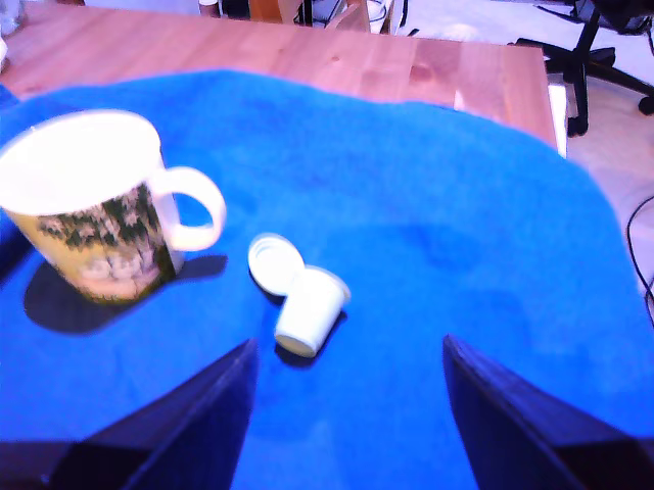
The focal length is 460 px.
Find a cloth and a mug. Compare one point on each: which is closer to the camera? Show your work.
Cloth: at (455, 224), depth ≈ 29.3 cm
Mug: at (87, 186), depth ≈ 22.1 cm
Depths: 22.1 < 29.3
Closer: mug
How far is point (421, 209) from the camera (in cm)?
30.4
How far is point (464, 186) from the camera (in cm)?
30.6
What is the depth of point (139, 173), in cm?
22.6
